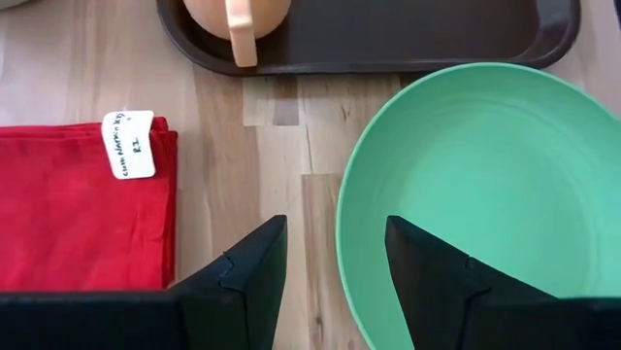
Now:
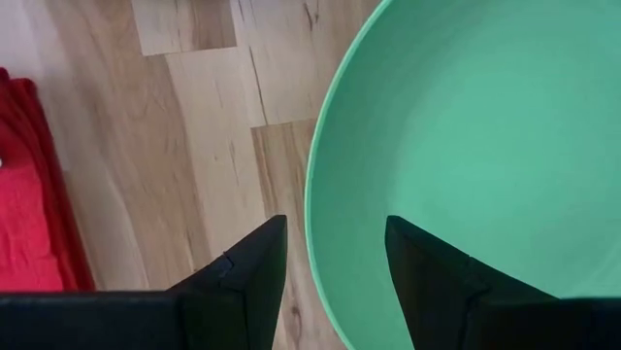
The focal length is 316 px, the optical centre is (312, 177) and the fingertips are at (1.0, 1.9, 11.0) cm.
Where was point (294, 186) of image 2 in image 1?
[326, 216]
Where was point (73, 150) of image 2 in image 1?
[188, 176]
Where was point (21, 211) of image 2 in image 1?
[152, 206]
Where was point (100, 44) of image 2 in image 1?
[220, 117]
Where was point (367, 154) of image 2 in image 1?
[378, 197]
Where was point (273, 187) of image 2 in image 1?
[312, 215]
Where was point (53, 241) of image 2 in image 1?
[165, 228]
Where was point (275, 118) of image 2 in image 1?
[318, 170]
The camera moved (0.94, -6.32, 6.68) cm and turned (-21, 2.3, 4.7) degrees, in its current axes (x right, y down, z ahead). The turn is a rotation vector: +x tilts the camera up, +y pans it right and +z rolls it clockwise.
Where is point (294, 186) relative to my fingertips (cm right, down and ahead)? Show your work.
Match in image 1: (326, 216)
Lens distortion: small
Corrected for the turn = (326, 216) rotated by (21, -2.3, -4.7) degrees = (312, 98)
Disparity in y = 98 - 186 = -88 px
Pixels from centre = 98 - 177 = -79 px
Depth = (focal length · move down - pixels from centre · move ahead) / disparity = (316 · (-6.32) - (-79) · 6.68) / (-88) = (-1997.12 - (-527.72)) / (-88) = -1469.4 / (-88) = 16.7 cm
Right of the camera = (x - centre x) · depth / focal length = (294 - 312) · 16.7 / 316 = -1.0 cm
Down from the camera = (y - centre y) · depth / focal length = (186 - 177) · 16.7 / 316 = 0.5 cm
Offset = (right, down, depth) - fingertips = (-1.0, 0.5, 16.7) - (1.0, 1.9, 11.0) = (-2.0, -1.4, 5.7) cm
Would the fingertips close on that exact spot? no
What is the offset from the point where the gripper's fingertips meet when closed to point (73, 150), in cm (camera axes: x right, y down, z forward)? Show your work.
Match in image 1: (188, 176)
Lens distortion: small
Corrected for the turn = (188, 176) rotated by (21, -2.3, -4.7) degrees = (159, 66)
Disparity in x = 159 - 73 = 86 px
Pixels from centre = 159 - 312 = -153 px
Depth = (focal length · move right - pixels from centre · move ahead) / disparity = (316 · 0.94 - (-153) · 6.68) / 86 = (297.04 - (-1022.04)) / 86 = 1319.08 / 86 = 15.3 cm
Right of the camera ≈ -11.8 cm
Down from the camera ≈ -1.4 cm
Offset = (right, down, depth) - fingertips = (-11.8, -1.4, 15.3) - (1.0, 1.9, 11.0) = (-12.8, -3.3, 4.3) cm
Would the fingertips close on that exact spot? no
